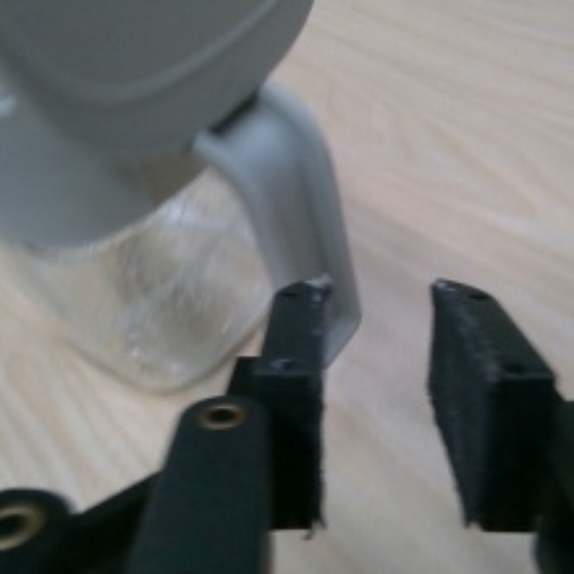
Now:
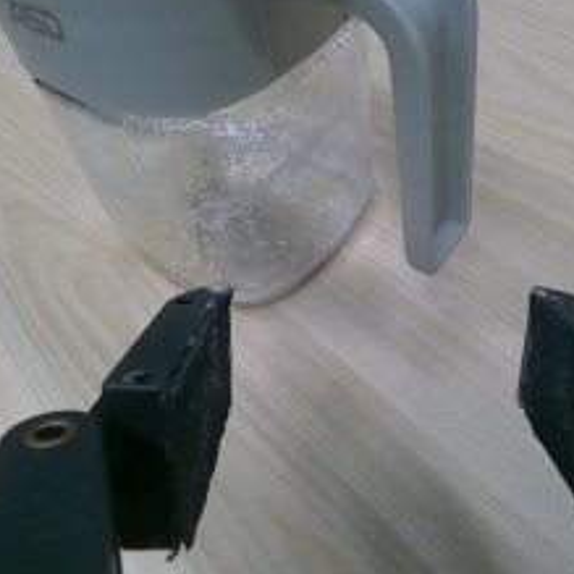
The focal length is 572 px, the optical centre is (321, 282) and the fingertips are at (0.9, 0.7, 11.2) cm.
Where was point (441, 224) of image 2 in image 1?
[334, 321]
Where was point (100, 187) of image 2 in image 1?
[28, 286]
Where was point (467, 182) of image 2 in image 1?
[350, 281]
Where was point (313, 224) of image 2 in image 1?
[229, 307]
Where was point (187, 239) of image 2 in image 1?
[109, 329]
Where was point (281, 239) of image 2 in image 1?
[200, 323]
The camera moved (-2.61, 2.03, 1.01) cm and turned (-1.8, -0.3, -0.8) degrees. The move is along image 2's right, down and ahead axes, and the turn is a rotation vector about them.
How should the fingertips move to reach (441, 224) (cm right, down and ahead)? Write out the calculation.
Same point in image 1: (334, 321)
Lens distortion: small
With the camera's turn undone = (334, 321) rotated by (1.8, 0.3, 0.8) degrees = (337, 303)
Shift in x = 337 - 441 = -104 px
Pixels from centre = 337 - 321 = 16 px
Depth = (focal length * move right - pixels from centre * move ahead) / shift = (572 * (-2.61) - 16 * 1.01) / (-104) = (-1492.92 - 16.16) / (-104) = -1509.08 / (-104) = 14.5 cm
Right of the camera = (x - centre x) * depth / focal length = (441 - 321) * 14.5 / 572 = 3.0 cm
Down from the camera = (y - centre y) * depth / focal length = (224 - 282) * 14.5 / 572 = -1.5 cm
From the fingertips = (right, down, depth) - fingertips = (3.0, -1.5, 14.5) - (0.9, 0.7, 11.2) = (2.1, -2.2, 3.3) cm
Would the fingertips close on that exact spot? no
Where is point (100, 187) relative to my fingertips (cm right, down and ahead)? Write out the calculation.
Same point in image 1: (28, 286)
Lens distortion: small
With the camera's turn undone = (28, 286) rotated by (1.8, 0.3, 0.8) degrees = (32, 264)
Shift in y = 264 - 187 = 77 px
Pixels from centre = 264 - 282 = -18 px
Depth = (focal length * move down - pixels from centre * move ahead) / shift = (572 * 2.03 - (-18) * 1.01) / 77 = (1161.16 - (-18.18)) / 77 = 1179.34 / 77 = 15.3 cm
Right of the camera = (x - centre x) * depth / focal length = (100 - 321) * 15.3 / 572 = -5.9 cm
Down from the camera = (y - centre y) * depth / focal length = (187 - 282) * 15.3 / 572 = -2.5 cm
From the fingertips = (right, down, depth) - fingertips = (-5.9, -2.5, 15.3) - (0.9, 0.7, 11.2) = (-6.8, -3.2, 4.1) cm
Would the fingertips close on that exact spot? no
